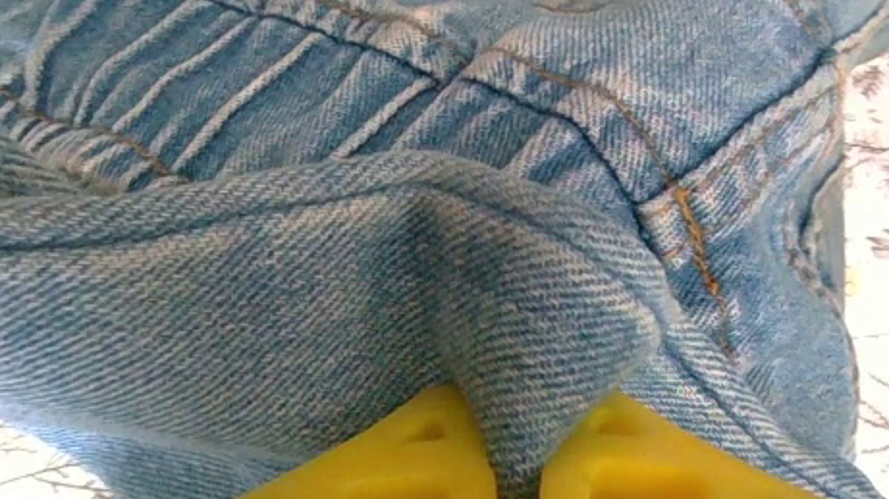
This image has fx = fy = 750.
- Where is the denim located at (402,51) left-right relative to the gripper fingers, and how far?
- Left: 0.020 m
- How far off is the denim located at (402,51) from whoever took this picture?
A. 0.365 m
B. 0.129 m
C. 0.077 m
D. 0.217 m
- B.
